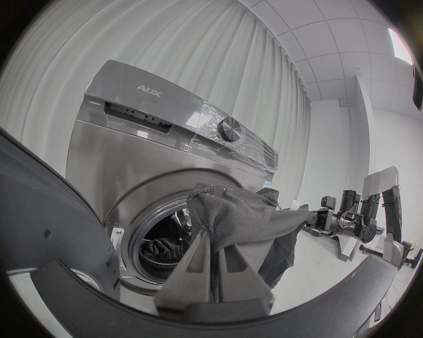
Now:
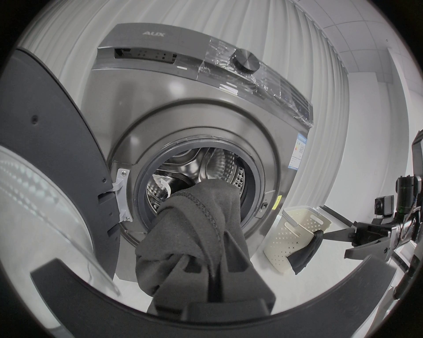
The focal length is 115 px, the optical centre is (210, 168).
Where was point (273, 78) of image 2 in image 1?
[249, 140]
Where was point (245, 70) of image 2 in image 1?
[229, 140]
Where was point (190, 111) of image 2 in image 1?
[181, 177]
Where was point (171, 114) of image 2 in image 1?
[164, 180]
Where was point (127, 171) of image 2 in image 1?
[122, 230]
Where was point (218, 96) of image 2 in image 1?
[205, 165]
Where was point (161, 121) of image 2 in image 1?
[155, 187]
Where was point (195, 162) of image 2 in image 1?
hidden
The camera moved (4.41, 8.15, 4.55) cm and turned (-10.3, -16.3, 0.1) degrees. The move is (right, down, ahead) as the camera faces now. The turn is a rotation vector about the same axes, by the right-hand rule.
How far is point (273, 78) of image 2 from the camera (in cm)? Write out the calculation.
Same point in image 1: (249, 140)
Lens distortion: too large to triangulate
Depth by eye ≈ 20.5 cm
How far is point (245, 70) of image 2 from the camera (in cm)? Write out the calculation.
Same point in image 1: (229, 140)
Lens distortion: too large to triangulate
Depth by eye ≈ 17.3 cm
